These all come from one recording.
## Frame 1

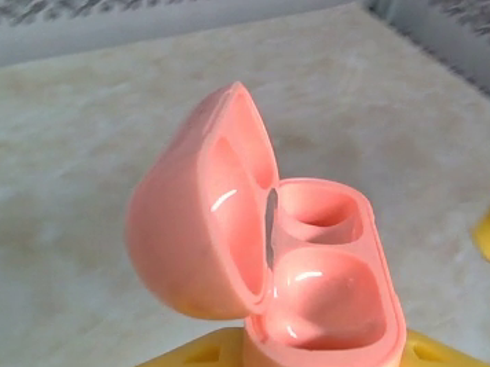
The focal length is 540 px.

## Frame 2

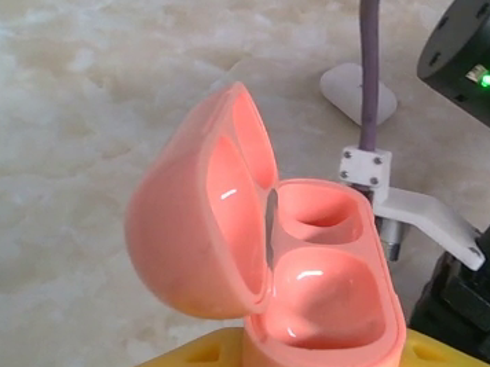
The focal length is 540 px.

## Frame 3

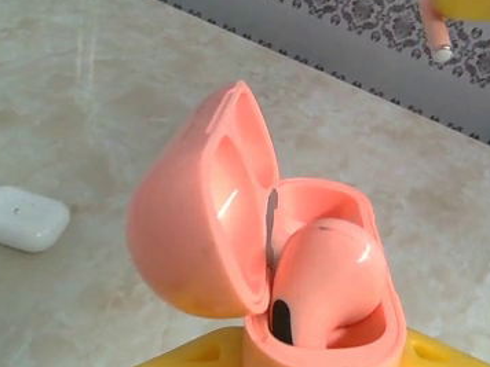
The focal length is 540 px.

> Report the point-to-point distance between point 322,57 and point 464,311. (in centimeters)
44.7cm
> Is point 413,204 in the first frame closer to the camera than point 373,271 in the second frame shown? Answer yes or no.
No
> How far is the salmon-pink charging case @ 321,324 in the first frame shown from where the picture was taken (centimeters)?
7.4cm
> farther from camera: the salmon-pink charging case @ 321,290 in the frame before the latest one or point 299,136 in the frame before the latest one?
Point 299,136 in the frame before the latest one
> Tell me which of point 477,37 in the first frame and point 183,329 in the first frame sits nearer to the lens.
Point 183,329 in the first frame
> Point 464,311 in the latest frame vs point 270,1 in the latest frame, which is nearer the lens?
Point 464,311 in the latest frame
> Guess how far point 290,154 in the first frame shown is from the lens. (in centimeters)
56.0cm
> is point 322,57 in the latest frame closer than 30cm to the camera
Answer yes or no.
No
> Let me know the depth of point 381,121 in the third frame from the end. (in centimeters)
63.8cm
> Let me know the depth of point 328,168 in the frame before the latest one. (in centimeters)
38.2cm
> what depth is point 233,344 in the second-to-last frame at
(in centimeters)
8.3cm
